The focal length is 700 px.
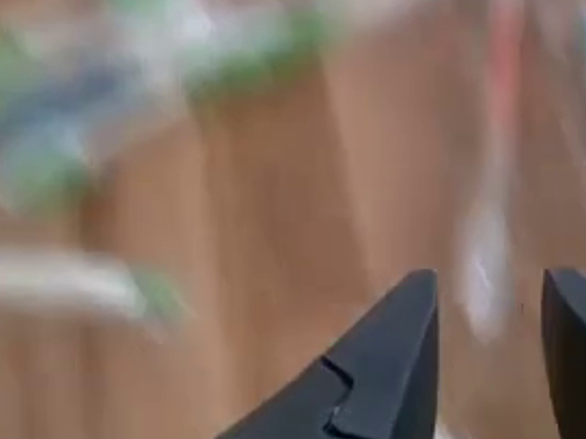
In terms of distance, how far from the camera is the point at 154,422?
20.7cm

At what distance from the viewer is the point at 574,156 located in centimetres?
20.5

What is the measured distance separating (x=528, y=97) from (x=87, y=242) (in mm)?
146

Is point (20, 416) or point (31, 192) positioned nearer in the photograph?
point (20, 416)

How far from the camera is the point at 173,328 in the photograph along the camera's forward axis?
0.707ft

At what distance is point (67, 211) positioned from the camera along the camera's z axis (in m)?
0.239

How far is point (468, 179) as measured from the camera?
8.27 inches

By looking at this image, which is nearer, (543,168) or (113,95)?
(543,168)

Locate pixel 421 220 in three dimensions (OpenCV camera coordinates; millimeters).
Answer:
(39, 0, 209)

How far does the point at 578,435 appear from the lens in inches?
3.30

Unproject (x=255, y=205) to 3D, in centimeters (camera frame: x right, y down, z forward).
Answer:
(-1.0, -0.5, 22.5)

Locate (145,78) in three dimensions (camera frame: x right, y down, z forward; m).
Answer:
(-0.047, -0.047, 0.244)

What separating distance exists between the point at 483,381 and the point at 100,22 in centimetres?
18.1

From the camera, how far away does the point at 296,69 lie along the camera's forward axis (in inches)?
9.46

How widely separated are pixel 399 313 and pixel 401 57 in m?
0.162

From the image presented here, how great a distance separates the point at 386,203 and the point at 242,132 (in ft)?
0.181

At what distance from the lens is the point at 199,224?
22.7 cm

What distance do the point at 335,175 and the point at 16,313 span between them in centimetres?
10.3

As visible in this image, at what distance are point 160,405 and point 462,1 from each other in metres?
0.161

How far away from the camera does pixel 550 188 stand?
0.203m

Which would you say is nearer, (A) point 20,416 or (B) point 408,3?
(A) point 20,416
